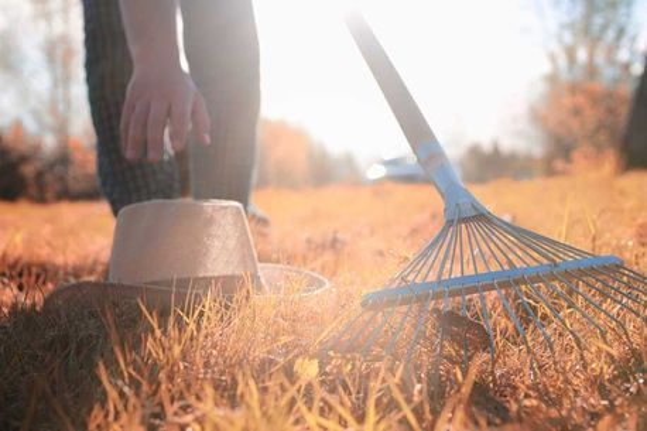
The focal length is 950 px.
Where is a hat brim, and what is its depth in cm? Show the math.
Pixel: (178, 294)
Opposite edges: (45, 300), (328, 283)
Size in the image = √((328 - 45)² + (300 - 283)²) = 284 px
True size ≈ 32.6 cm
Distance = focal length · true size / size in the image = 950 · 32.6 / 284 = 109.0 cm
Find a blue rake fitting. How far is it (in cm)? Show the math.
Pixel: (481, 281)
Opposite edges: (362, 301), (619, 259)
Size in the image = √((619 - 362)² + (301 - 259)²) = 260 px
True size ≈ 25.9 cm
Distance = focal length · true size / size in the image = 950 · 25.9 / 260 = 94.6 cm
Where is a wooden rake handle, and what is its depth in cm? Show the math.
Pixel: (411, 120)
Opposite edges: (351, 14), (466, 215)
Size in the image = √((466 - 351)² + (215 - 14)²) = 232 px
True size ≈ 27.5 cm
Distance = focal length · true size / size in the image = 950 · 27.5 / 232 = 112.6 cm
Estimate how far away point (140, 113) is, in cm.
103.1
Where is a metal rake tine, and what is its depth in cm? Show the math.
Pixel: (444, 304)
Opposite edges: (432, 386), (458, 208)
Size in the image = √((458 - 432)² + (386 - 208)²) = 180 px
True size ≈ 16.7 cm
Distance = focal length · true size / size in the image = 950 · 16.7 / 180 = 88.1 cm
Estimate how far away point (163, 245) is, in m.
1.161
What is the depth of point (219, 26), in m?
1.400
